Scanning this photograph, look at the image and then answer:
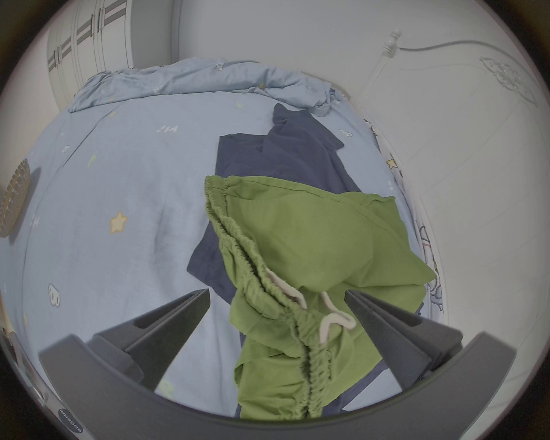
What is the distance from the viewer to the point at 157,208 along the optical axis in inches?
7.33

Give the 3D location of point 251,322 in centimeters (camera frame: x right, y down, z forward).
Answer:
(-1.9, 8.4, 10.7)

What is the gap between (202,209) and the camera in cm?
20.5

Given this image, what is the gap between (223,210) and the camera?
0.533 feet

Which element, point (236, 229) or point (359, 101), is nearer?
point (236, 229)

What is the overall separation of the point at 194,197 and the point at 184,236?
0.06 m

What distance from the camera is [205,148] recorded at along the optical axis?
0.849 ft

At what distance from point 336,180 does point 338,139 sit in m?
0.20

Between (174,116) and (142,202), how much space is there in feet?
0.88

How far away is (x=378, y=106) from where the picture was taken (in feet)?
1.67

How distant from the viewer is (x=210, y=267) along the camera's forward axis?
0.17 metres

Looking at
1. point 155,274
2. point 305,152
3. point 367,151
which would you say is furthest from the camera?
point 367,151

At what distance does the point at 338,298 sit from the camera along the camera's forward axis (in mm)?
172

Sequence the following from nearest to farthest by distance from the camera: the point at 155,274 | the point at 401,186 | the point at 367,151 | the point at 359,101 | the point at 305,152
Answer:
the point at 155,274
the point at 305,152
the point at 401,186
the point at 367,151
the point at 359,101

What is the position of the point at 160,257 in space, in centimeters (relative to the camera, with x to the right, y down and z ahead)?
(-14.7, 4.8, 16.1)

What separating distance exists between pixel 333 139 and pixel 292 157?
0.672ft

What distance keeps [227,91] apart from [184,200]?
47.0 cm

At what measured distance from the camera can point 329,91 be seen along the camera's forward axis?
0.56 m

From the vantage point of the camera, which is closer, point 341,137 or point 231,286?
point 231,286

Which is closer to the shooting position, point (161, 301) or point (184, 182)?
point (161, 301)

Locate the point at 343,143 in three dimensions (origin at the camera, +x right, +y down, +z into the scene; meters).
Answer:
(0.211, -0.235, 0.400)

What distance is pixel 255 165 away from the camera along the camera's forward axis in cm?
25.0

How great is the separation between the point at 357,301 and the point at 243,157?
0.872 feet
